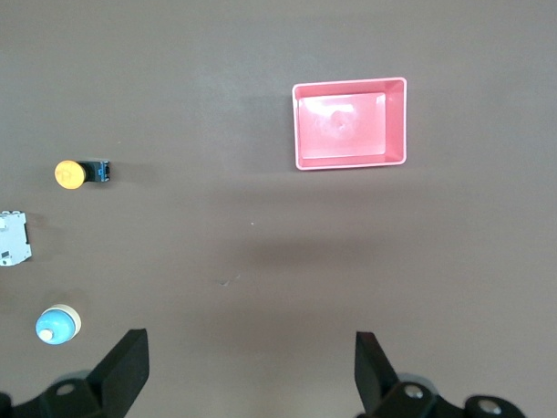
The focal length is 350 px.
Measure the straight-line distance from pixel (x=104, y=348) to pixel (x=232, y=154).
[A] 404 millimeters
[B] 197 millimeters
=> [A]
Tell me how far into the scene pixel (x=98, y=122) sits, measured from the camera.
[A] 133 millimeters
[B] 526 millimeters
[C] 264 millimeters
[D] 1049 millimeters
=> [B]
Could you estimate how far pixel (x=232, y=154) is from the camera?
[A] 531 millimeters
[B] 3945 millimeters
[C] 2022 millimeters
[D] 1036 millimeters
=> [A]
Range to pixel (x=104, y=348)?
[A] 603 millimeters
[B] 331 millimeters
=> [A]
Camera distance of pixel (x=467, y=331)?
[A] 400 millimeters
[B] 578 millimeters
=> [B]
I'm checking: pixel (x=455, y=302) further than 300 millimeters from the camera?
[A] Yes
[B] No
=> [A]
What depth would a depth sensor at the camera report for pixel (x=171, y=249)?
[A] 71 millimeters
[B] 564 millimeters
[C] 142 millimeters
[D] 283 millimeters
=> [B]
